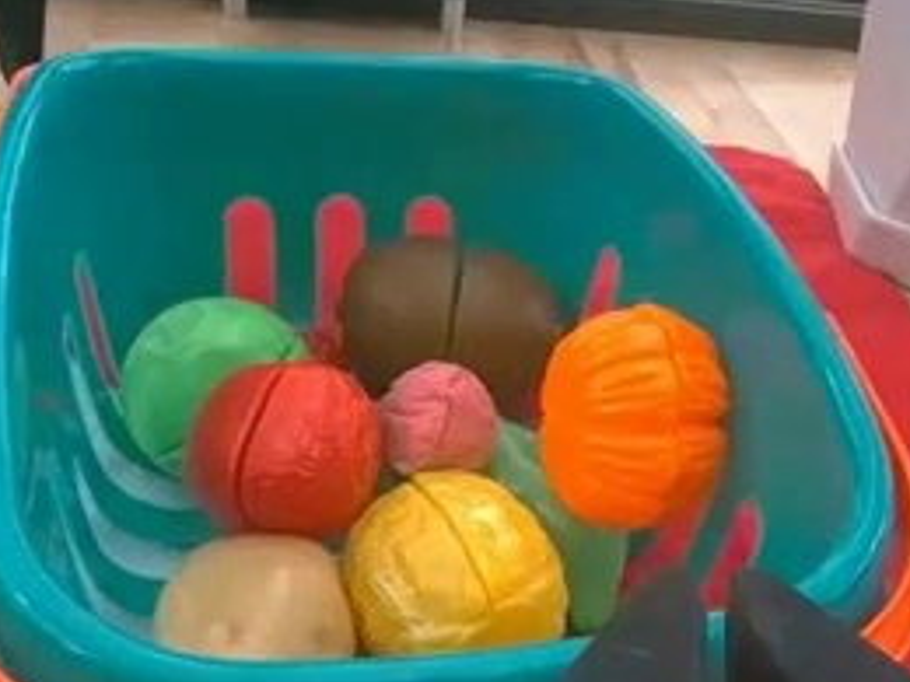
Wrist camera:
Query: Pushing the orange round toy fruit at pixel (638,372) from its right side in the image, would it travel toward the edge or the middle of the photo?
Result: the middle
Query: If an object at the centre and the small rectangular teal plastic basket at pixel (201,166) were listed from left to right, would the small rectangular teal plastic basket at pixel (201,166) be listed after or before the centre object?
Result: before
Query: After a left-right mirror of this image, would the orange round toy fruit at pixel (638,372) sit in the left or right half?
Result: left
